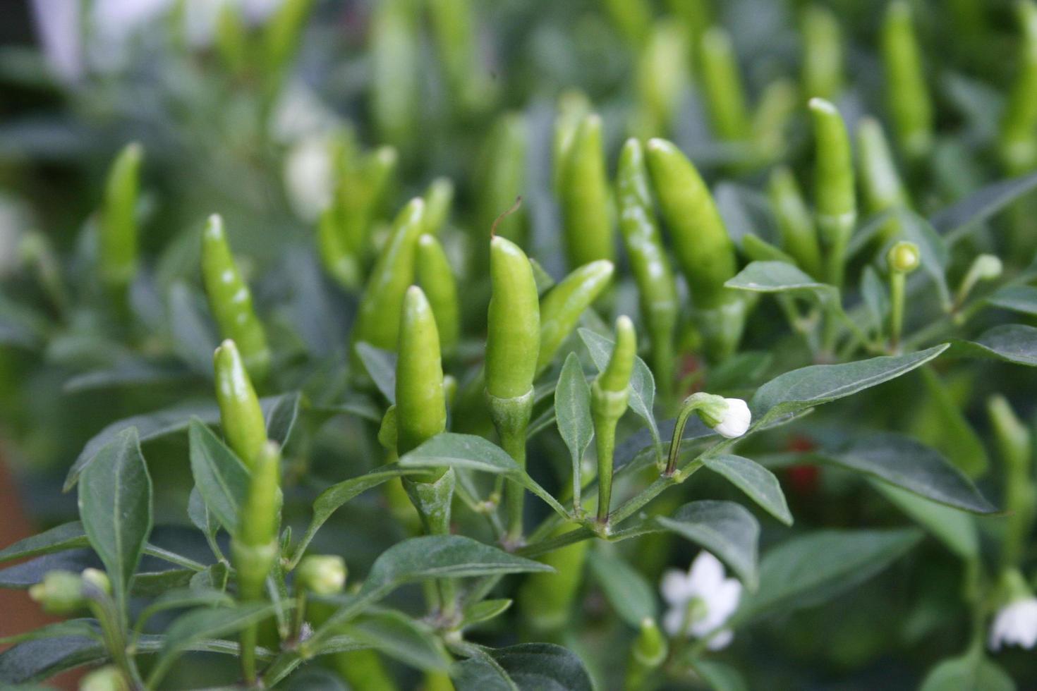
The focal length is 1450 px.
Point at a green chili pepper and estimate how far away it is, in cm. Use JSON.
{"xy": [512, 359], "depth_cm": 24.0}
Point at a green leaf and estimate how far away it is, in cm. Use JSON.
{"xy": [831, 382], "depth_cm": 23.4}
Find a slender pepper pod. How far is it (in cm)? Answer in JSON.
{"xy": [647, 261], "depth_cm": 27.8}
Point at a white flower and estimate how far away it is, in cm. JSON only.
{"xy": [700, 600], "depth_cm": 29.2}
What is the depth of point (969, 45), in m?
0.398
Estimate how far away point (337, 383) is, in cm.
28.3
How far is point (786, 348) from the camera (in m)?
0.301
